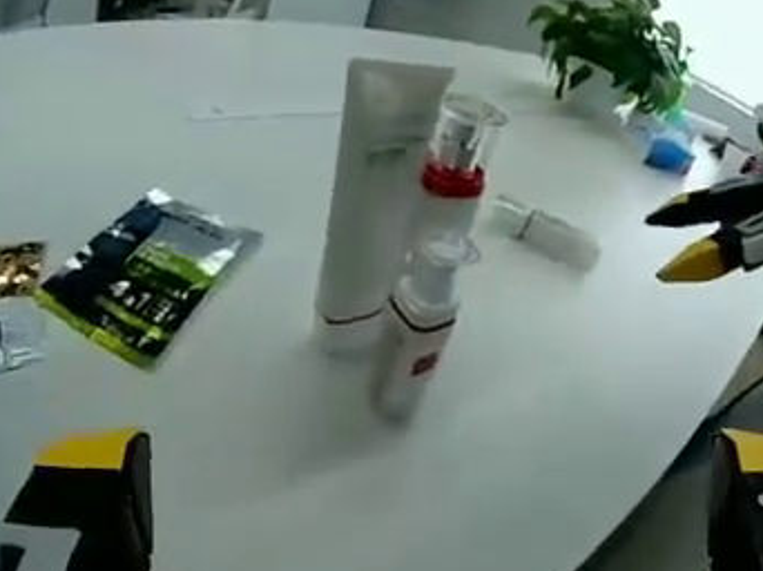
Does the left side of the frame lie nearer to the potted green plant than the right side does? No.
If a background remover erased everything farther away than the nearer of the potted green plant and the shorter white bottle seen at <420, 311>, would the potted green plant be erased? Yes.
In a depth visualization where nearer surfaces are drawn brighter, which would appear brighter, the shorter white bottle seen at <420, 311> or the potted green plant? The shorter white bottle.
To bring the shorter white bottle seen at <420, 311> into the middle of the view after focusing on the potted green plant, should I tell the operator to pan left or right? Left.
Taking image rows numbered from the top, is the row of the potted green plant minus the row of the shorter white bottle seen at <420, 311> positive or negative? Negative.
